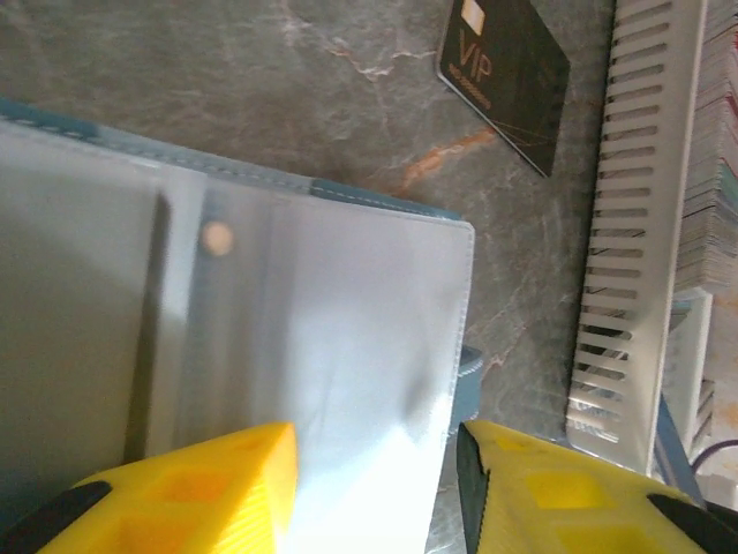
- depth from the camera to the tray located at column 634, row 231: 8.4 inches
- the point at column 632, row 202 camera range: 8.4 inches
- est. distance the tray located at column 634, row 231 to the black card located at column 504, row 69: 4.2 inches
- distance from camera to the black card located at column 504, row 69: 6.4 inches
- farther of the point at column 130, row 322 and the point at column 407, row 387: The point at column 407, row 387
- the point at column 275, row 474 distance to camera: 3.2 inches
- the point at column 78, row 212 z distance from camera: 2.7 inches
